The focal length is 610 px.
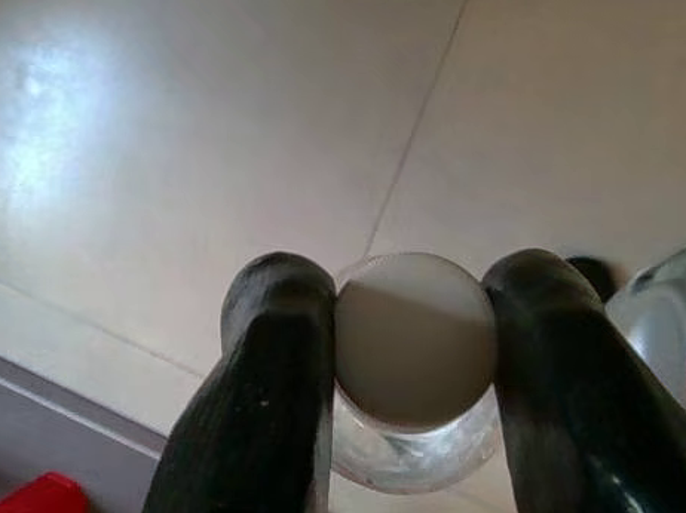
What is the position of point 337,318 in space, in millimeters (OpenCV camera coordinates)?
(-1, 9, 92)

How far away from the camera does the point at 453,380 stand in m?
0.088

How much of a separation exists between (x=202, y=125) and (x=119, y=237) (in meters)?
0.172

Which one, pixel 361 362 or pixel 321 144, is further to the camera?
pixel 321 144

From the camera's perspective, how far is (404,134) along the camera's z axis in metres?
0.629

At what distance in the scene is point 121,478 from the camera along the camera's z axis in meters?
0.768

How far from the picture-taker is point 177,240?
709 millimetres

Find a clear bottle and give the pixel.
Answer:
[416, 361]

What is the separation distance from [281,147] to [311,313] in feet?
1.968

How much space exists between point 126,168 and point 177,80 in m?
0.120

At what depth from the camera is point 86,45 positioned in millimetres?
718

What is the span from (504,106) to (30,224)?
583mm

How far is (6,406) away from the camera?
0.800m

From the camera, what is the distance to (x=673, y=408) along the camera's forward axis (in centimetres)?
6.5

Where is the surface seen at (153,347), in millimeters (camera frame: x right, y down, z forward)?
(-226, 110, 733)

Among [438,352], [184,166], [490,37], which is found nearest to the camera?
[438,352]

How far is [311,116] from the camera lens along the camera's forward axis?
2.136 ft

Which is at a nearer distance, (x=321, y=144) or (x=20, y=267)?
(x=321, y=144)
